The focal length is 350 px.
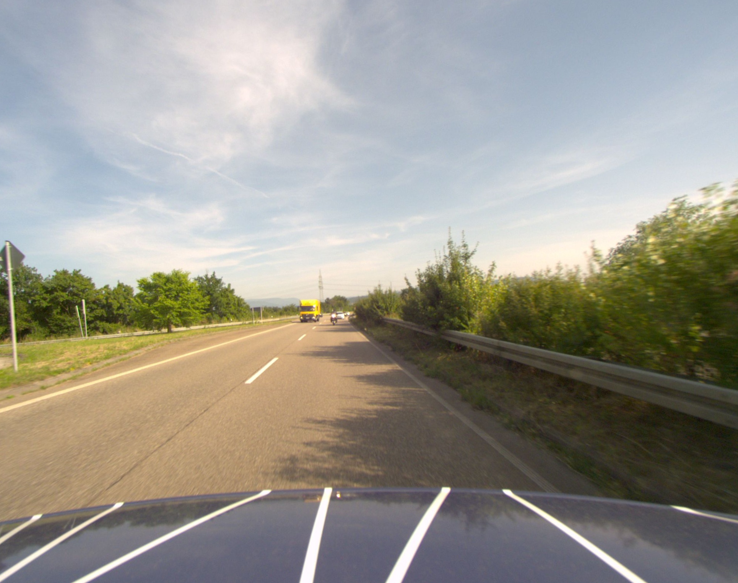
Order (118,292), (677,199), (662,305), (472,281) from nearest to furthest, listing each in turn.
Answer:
1. (662,305)
2. (472,281)
3. (677,199)
4. (118,292)

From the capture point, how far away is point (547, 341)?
588 cm

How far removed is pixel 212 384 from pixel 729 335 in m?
8.34

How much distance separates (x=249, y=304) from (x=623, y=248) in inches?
1999

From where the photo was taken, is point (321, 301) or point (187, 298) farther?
point (321, 301)

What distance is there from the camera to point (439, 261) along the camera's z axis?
37.3 feet

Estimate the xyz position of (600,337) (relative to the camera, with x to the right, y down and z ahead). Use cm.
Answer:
(294, 61, 487)

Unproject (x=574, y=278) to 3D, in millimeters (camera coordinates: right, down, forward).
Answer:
(3119, -174, 5831)

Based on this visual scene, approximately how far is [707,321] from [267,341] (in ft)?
59.6

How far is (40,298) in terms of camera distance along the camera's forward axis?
1271 inches

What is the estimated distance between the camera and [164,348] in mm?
15346

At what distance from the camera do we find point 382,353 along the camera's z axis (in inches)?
516

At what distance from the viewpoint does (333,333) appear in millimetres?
23797

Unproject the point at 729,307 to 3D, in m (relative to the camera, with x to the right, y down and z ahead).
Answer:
(2.79, 0.14, 3.09)

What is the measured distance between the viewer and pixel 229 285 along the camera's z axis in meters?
58.5

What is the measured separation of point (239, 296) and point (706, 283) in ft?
202

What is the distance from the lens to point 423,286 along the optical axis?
38.5 ft

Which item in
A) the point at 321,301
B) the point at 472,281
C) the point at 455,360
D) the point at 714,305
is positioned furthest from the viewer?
the point at 321,301

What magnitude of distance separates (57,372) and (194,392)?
492 cm

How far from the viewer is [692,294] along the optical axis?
351 cm

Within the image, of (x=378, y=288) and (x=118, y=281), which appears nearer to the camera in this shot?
(x=378, y=288)

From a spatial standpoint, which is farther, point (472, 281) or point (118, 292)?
point (118, 292)

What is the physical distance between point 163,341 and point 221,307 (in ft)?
115
